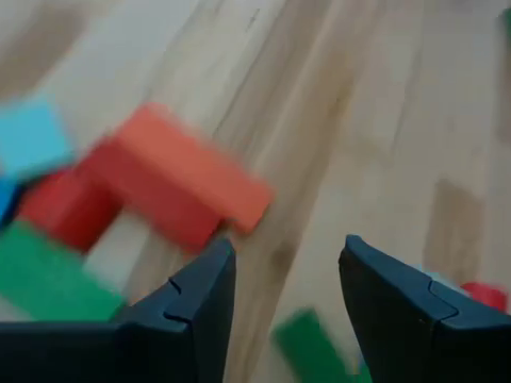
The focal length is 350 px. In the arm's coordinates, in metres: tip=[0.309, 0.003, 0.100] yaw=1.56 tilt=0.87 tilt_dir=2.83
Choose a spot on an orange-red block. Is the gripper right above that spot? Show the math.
Orange-red block: at (183, 159)
Spot straight below the gripper: (222, 300)
Offset right in the picture ≈ -0.030 m
Offset up in the picture ≈ 0.069 m
Picture right, in the arm's axes = (cos(yaw), sin(yaw)) = (cos(1.56), sin(1.56)) = (0.011, 1.000)
Picture up, in the arm's axes = (-sin(yaw), cos(yaw)) = (-1.000, 0.011)
Move = offset right · picture right + offset up · picture up = -0.030 · (0.011, 1.000) + 0.069 · (-1.000, 0.011) = (-0.069, -0.029) m
Target = tip + move = (0.309, 0.003) + (-0.069, -0.029) = (0.240, -0.026) m
Distance to move = √((-0.069)² + (-0.029)²) = 0.075 m
Lined up (within 0.02 m)? 0.075 ≥ 0.02, so no
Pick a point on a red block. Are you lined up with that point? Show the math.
Red block: at (70, 207)
Spot straight below the gripper: (222, 300)
Offset right in the picture ≈ -0.078 m
Offset up in the picture ≈ 0.033 m
Picture right, in the arm's axes = (cos(yaw), sin(yaw)) = (cos(1.56), sin(1.56)) = (0.011, 1.000)
Picture up, in the arm's axes = (-sin(yaw), cos(yaw)) = (-1.000, 0.011)
Move = offset right · picture right + offset up · picture up = -0.078 · (0.011, 1.000) + 0.033 · (-1.000, 0.011) = (-0.034, -0.078) m
Target = tip + move = (0.309, 0.003) + (-0.034, -0.078) = (0.275, -0.075) m
Distance to move = √((-0.034)² + (-0.078)²) = 0.085 m
Lined up (within 0.02 m)? 0.085 ≥ 0.02, so no
